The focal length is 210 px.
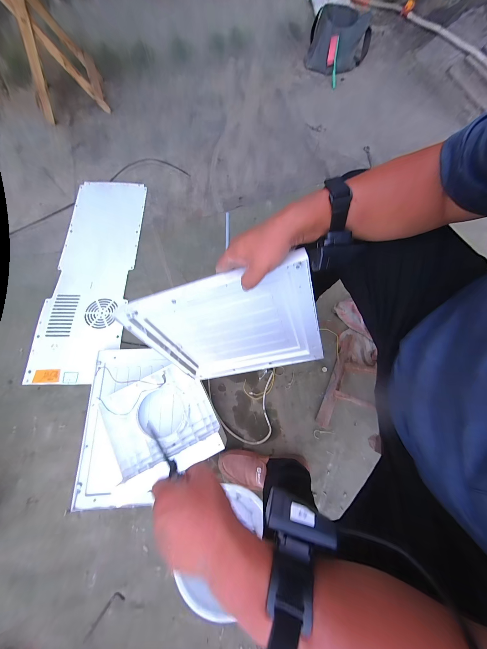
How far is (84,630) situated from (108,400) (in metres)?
0.519

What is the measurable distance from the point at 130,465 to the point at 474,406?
2.365ft

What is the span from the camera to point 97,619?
50.7 centimetres

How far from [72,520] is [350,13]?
84.78 inches

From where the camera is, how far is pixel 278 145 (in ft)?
3.285

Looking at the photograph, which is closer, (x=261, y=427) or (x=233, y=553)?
(x=233, y=553)

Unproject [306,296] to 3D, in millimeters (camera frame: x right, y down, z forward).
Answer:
(109, -49, 363)

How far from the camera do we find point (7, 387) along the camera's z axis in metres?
0.653

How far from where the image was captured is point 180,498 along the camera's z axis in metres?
0.249

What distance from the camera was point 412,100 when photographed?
1.066 metres

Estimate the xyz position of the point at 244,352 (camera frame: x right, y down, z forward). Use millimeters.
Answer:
(2, 69, 522)

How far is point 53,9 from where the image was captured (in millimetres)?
1111

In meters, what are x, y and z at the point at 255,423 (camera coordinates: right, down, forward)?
(0.038, 0.316, 0.669)

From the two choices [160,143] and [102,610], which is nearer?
[102,610]

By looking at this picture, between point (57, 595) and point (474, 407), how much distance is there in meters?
0.947

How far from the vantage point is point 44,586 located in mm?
519

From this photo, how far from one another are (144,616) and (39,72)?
6.423ft

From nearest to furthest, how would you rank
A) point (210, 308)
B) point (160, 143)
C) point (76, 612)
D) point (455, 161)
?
point (455, 161), point (210, 308), point (76, 612), point (160, 143)

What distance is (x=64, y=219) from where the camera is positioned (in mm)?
849

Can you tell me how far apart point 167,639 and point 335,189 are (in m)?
1.002

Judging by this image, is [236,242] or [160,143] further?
[160,143]

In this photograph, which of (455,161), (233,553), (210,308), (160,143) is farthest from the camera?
(160,143)

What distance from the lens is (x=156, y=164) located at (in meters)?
0.950
